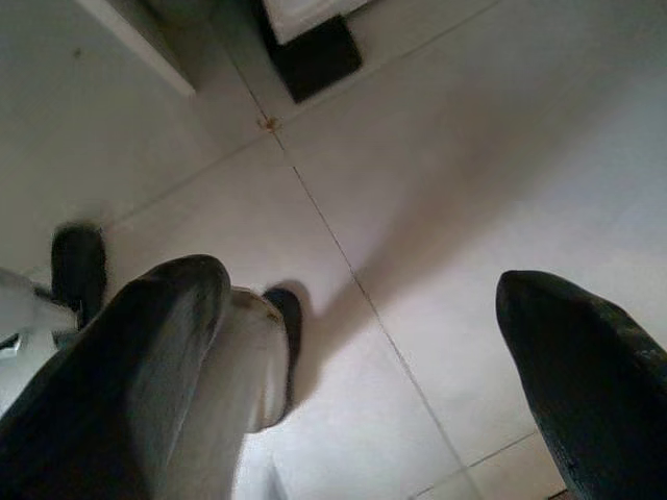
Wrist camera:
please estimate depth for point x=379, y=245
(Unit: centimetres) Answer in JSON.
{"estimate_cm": 61.2}
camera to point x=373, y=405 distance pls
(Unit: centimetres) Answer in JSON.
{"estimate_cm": 61.5}
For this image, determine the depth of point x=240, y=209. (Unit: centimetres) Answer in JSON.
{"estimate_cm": 60.9}
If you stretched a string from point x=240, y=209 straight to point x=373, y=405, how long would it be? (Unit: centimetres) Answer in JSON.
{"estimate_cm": 34.4}
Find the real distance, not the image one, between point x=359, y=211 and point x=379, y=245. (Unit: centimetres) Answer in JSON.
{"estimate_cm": 5.7}
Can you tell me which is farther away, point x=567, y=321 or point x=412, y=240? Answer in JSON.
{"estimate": "point x=412, y=240"}
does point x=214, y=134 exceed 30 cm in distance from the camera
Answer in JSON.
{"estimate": true}
